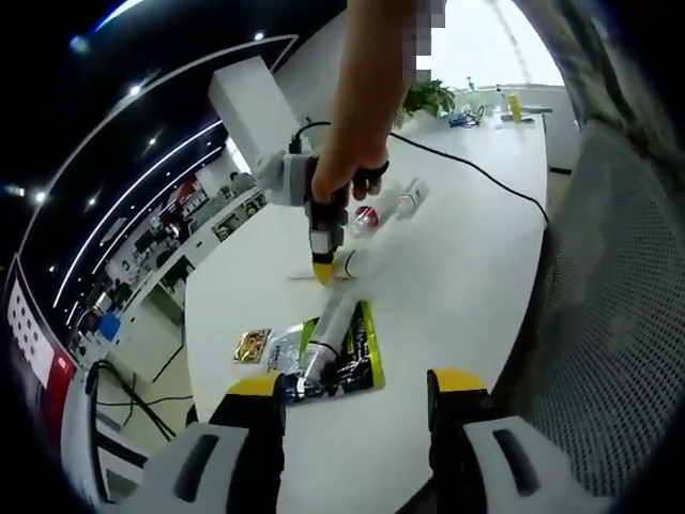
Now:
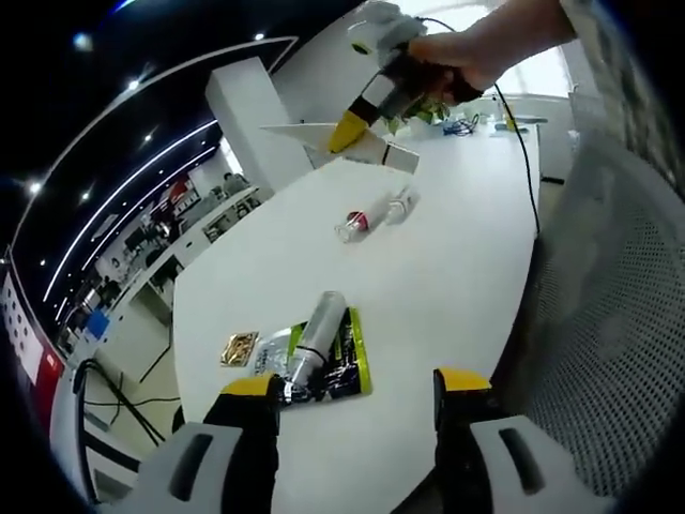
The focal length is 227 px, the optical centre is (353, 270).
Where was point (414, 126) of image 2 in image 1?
[420, 119]
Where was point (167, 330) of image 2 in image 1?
[179, 329]
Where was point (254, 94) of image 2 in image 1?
[257, 93]
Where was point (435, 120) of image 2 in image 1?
[440, 112]
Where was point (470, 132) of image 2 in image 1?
[476, 123]
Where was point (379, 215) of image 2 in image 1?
[388, 209]
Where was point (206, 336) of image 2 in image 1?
[218, 334]
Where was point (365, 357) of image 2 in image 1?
[377, 350]
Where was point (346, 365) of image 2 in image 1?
[358, 359]
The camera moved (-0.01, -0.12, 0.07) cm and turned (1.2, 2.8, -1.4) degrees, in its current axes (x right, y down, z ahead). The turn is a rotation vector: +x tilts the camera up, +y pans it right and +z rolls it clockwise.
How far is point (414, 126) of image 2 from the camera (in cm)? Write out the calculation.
Match in image 1: (420, 119)
Lens distortion: too large to triangulate
Estimated depth ≈ 100.6 cm
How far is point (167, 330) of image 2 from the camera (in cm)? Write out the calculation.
Match in image 1: (179, 329)
Lens distortion: too large to triangulate
Estimated depth ≈ 201.6 cm
